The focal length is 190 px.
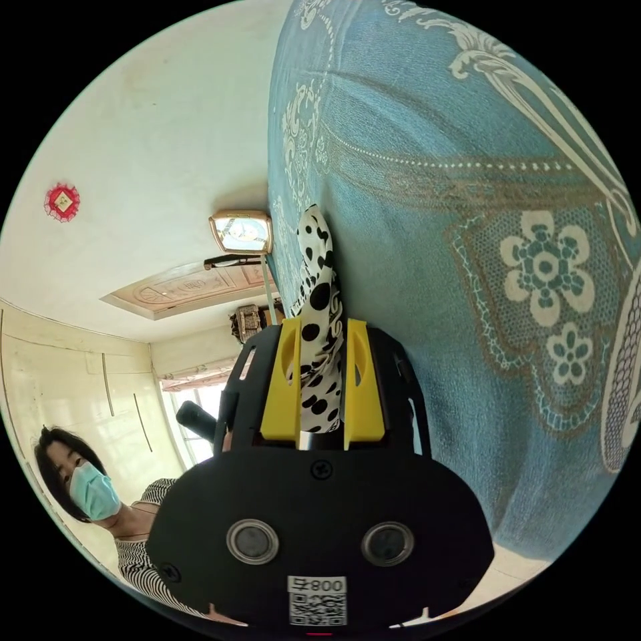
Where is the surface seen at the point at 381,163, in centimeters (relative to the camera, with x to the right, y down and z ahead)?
(4.5, -12.4, 10.7)

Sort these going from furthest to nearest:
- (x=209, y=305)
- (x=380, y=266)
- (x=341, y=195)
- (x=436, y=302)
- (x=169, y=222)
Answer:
(x=209, y=305), (x=169, y=222), (x=341, y=195), (x=380, y=266), (x=436, y=302)

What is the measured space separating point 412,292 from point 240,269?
82.95 inches

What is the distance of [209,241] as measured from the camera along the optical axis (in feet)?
3.870

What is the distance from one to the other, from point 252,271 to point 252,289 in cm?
54.2

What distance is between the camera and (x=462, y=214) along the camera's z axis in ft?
0.219

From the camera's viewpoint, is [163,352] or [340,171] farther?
[163,352]

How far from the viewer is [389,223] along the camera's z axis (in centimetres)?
12.4

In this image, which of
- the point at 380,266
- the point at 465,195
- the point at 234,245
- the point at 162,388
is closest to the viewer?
the point at 465,195

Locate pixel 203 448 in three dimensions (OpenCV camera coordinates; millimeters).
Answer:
(-2771, 2858, 3284)

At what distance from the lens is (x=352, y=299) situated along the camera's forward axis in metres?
0.223

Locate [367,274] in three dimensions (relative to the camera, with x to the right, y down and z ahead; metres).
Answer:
(0.043, -0.050, 0.175)

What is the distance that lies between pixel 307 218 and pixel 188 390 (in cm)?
455.3

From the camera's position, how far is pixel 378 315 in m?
0.171

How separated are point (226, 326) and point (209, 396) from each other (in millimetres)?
1608

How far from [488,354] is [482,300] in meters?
0.026

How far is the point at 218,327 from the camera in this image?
11.064 feet

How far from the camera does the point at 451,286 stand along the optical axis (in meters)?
0.087

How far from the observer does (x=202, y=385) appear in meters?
3.152

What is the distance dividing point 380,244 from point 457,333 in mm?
94

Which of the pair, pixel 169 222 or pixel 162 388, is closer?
pixel 169 222

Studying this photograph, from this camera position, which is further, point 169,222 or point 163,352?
point 163,352

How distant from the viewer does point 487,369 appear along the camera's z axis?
0.069 meters
